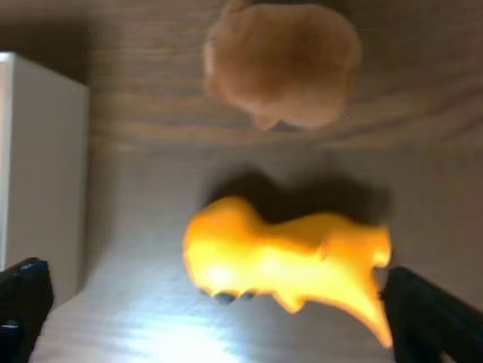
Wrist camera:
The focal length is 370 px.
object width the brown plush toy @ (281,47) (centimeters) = 9.8
